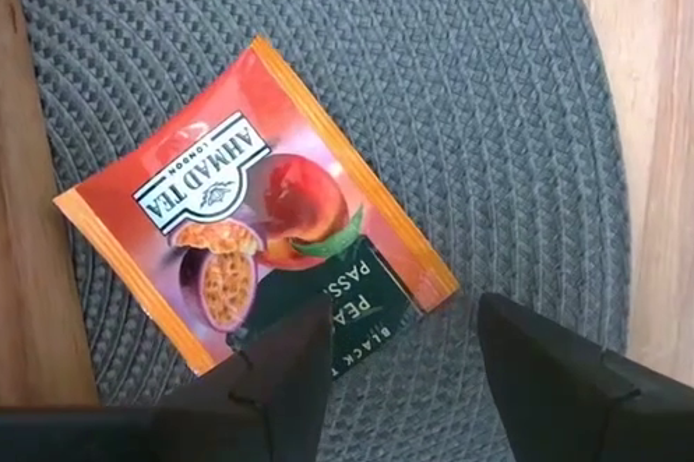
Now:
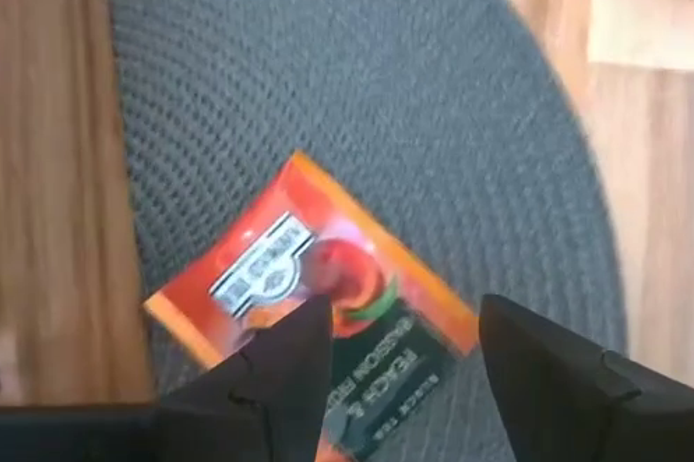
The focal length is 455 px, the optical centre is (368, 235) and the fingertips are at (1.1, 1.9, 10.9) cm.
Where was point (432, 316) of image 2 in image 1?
[397, 261]
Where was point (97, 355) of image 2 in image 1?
out of view
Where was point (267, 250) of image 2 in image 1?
[208, 157]
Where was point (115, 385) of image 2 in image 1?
[19, 304]
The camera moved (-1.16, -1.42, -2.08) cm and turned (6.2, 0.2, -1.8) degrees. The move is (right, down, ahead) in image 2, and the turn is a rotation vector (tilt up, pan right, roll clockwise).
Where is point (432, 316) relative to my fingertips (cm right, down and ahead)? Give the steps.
Same point in image 1: (397, 261)
Lens distortion: small
Without the rotation = (397, 261) rotated by (-6.2, -0.2, 1.8) degrees = (394, 312)
Disparity in x = 394 − 432 = -38 px
Pixels from centre = 394 − 368 = 26 px
Depth = (focal length × move right − pixels from centre × move ahead) ÷ disparity = (455 × (-1.16) − 26 × (-2.08)) ÷ (-38) = (-527.8 − (-54.08)) ÷ (-38) = -473.72 ÷ (-38) = 12.5 cm
Right of the camera = (x − centre x) × depth ÷ focal length = (432 − 368) × 12.5 ÷ 455 = 1.8 cm
Down from the camera = (y − centre y) × depth ÷ focal length = (316 − 235) × 12.5 ÷ 455 = 2.2 cm
Offset = (right, down, depth) − fingertips = (1.8, 2.2, 12.5) − (1.1, 1.9, 10.9) = (0.7, 0.3, 1.6) cm
Between the fingers? maybe
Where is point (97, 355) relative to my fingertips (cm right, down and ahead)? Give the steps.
Same point in image 1: out of view, so can't triangulate
Depth ≈ 11.5 cm
Right of the camera = (x − centre x) × depth ÷ focal length = (97 − 368) × 11.5 ÷ 455 = -6.8 cm
Down from the camera = (y − centre y) × depth ÷ focal length = (355 − 235) × 11.5 ÷ 455 = 3.0 cm
Offset = (right, down, depth) − fingertips = (-6.8, 3.0, 11.5) − (1.1, 1.9, 10.9) = (-7.9, 1.1, 0.6) cm
Between the fingers? no
